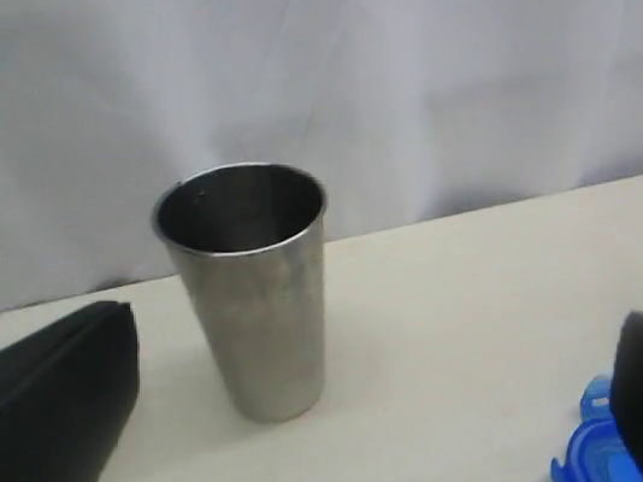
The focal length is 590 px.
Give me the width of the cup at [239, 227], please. The width of the cup at [239, 227] is 7.2 cm.
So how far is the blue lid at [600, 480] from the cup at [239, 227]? The direct distance between the blue lid at [600, 480] and the cup at [239, 227] works out to 24.8 cm.
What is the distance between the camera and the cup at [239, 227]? Looking through the camera, the cup at [239, 227] is about 35.7 cm away.
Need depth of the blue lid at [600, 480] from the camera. In camera coordinates, the blue lid at [600, 480] has a depth of 32.4 cm.
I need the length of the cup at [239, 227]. The overall length of the cup at [239, 227] works out to 15.1 cm.
